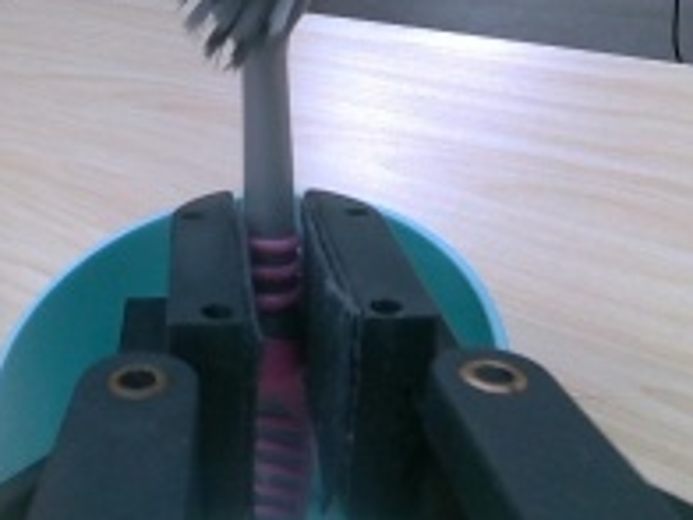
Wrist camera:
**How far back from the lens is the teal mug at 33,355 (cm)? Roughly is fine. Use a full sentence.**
Along the camera's viewing axis, the teal mug at 33,355 is 14 cm out.

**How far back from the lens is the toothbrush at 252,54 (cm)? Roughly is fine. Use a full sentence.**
Along the camera's viewing axis, the toothbrush at 252,54 is 9 cm out.

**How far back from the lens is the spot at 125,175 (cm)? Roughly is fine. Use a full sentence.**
Along the camera's viewing axis, the spot at 125,175 is 35 cm out.

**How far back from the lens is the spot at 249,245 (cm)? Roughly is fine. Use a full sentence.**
Along the camera's viewing axis, the spot at 249,245 is 9 cm out.

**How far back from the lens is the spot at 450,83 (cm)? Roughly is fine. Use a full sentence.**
Along the camera's viewing axis, the spot at 450,83 is 37 cm out.

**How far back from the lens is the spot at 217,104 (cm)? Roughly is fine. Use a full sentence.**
Along the camera's viewing axis, the spot at 217,104 is 38 cm out.

